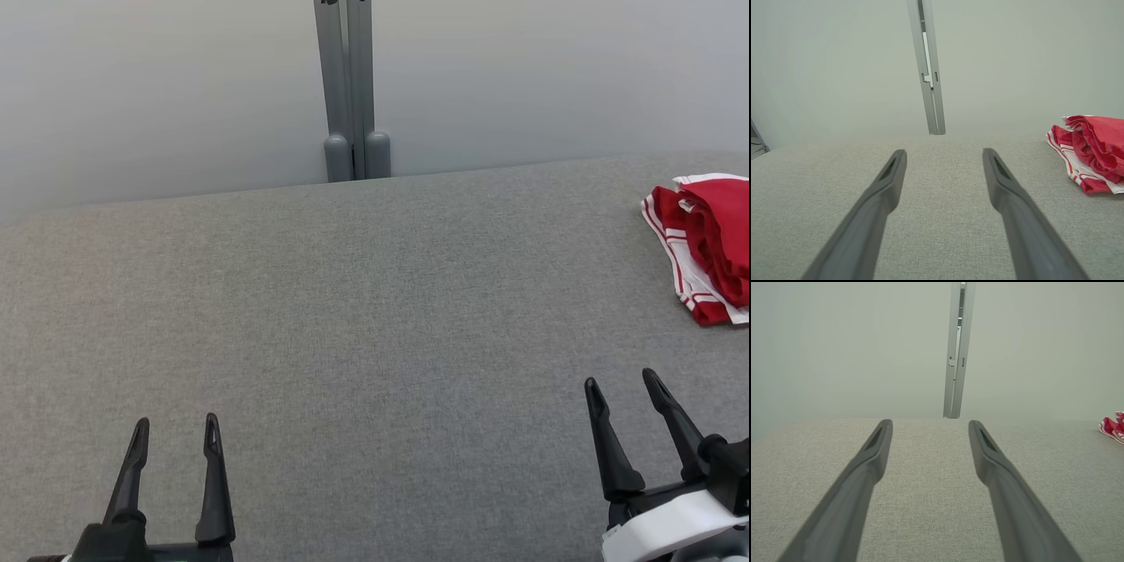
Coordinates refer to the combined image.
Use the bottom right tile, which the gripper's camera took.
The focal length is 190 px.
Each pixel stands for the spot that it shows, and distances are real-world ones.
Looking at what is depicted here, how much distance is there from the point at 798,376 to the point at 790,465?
0.57 metres

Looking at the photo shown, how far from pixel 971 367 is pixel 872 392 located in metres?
0.43

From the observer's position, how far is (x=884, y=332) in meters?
0.69

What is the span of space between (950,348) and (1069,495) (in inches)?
24.21

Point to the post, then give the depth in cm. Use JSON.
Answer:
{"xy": [967, 328], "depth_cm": 71.6}

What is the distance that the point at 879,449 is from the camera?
0.268ft

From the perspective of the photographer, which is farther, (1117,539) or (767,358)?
(767,358)

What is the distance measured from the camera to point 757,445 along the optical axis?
1.278 feet

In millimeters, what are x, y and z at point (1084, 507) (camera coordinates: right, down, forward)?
(214, 124, 287)

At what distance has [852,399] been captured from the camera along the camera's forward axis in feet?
2.60

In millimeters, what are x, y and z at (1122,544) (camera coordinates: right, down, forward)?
(233, 154, 244)

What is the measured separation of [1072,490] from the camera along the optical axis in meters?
0.31

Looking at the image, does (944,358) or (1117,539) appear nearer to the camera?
(1117,539)

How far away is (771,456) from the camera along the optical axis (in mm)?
346

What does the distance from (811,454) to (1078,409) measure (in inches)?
42.39

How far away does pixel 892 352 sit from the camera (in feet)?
2.38

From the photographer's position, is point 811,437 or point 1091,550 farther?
point 811,437

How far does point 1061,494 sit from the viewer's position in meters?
0.30
